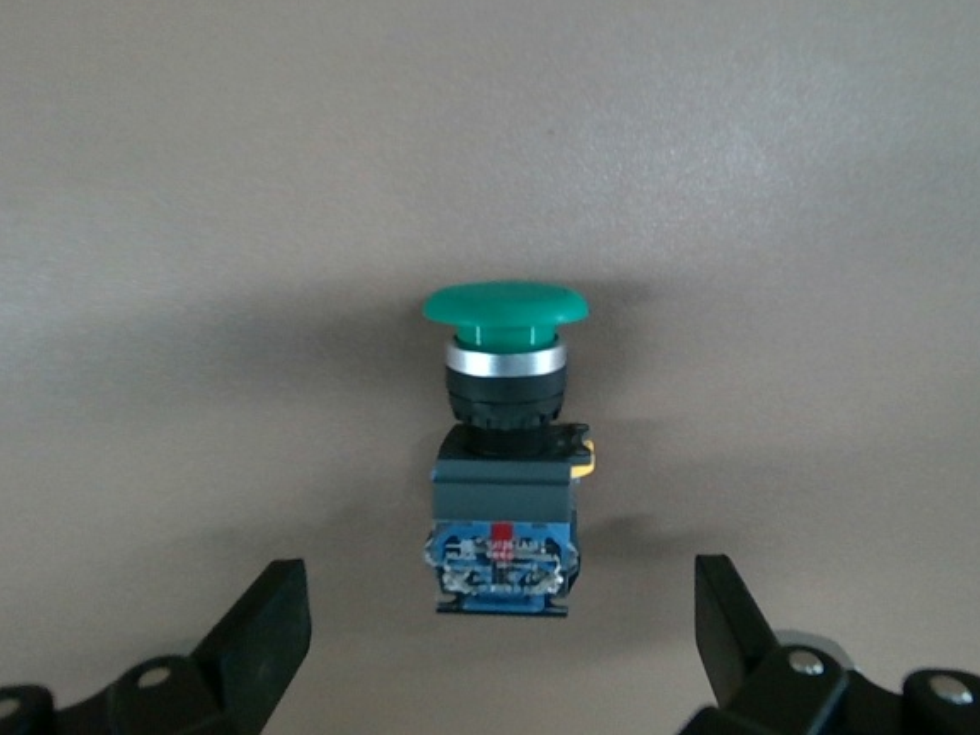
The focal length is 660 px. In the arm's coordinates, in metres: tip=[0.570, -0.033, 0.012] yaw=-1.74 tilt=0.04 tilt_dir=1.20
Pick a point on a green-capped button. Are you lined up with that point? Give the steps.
Green-capped button: pixel (497, 317)
Going straight down, the gripper lands at: (501, 569)
Error right in the image ≈ 0.000 m
Error up in the image ≈ 0.063 m
Image right, in the arm's axes = (cos(yaw), sin(yaw)) = (cos(-1.74), sin(-1.74)) = (-0.168, -0.986)
Image up, in the arm's axes = (-sin(yaw), cos(yaw)) = (0.986, -0.168)
Move = error right × image right + error up × image up = 0.000 × (-0.168, -0.986) + 0.063 × (0.986, -0.168) = (0.062, -0.011) m
New position = tip + move = (0.570, -0.033) + (0.062, -0.011) = (0.632, -0.044) m
Distance to move = √(0.062² + (-0.011)²) = 0.063 m
Lined up (within 0.02 m)? 0.063 ≥ 0.02, so no
